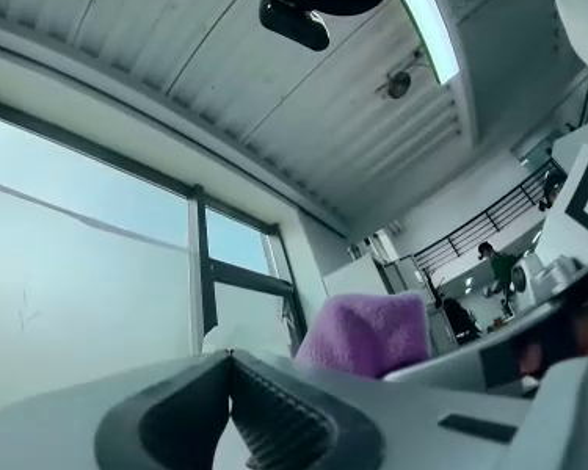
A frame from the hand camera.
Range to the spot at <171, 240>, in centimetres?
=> 132.1 centimetres
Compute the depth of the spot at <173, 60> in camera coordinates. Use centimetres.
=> 116.8 centimetres
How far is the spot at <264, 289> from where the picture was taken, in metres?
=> 1.747 metres
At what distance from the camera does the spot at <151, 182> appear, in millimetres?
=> 1407 millimetres
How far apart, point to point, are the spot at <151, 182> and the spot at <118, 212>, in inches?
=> 15.6 inches
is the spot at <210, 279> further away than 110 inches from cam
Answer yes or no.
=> no
